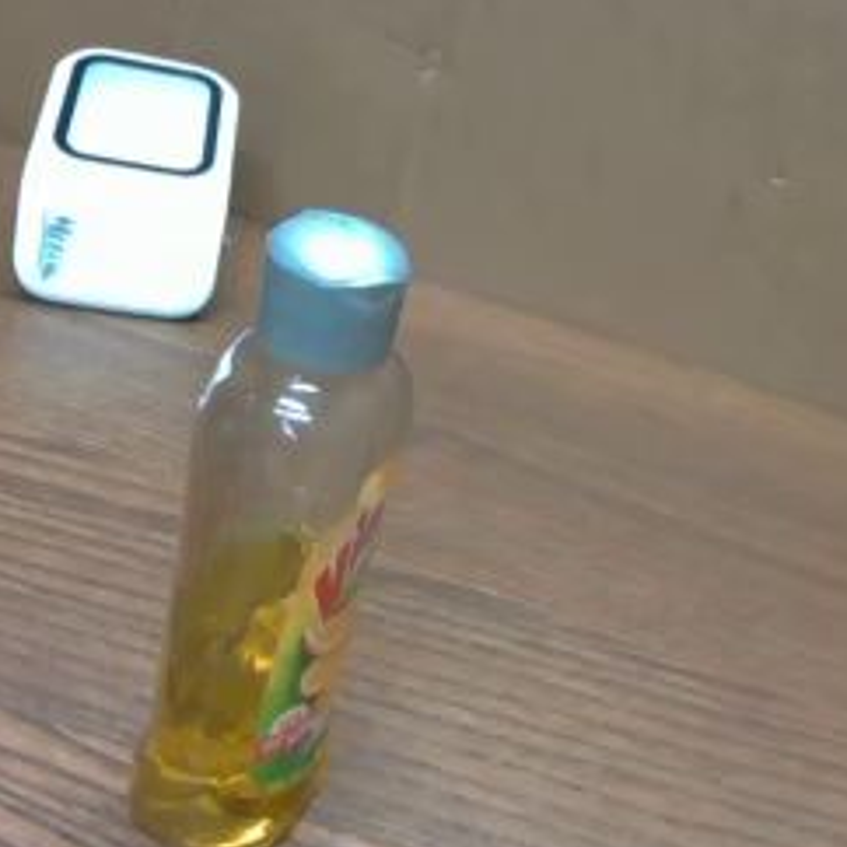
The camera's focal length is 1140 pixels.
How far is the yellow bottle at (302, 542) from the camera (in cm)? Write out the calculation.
Physical span ~ 4.1 cm
Endpoints: (188, 514), (365, 558)
Span in the image = sqrt((365 - 188)**2 + (558 - 514)**2) = 182 px
Depth = focal length * physical span / span in the image = 1140 * 4.1 / 182 = 25.7 cm
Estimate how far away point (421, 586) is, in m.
0.41
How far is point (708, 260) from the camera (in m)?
0.61
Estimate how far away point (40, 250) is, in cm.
50.4
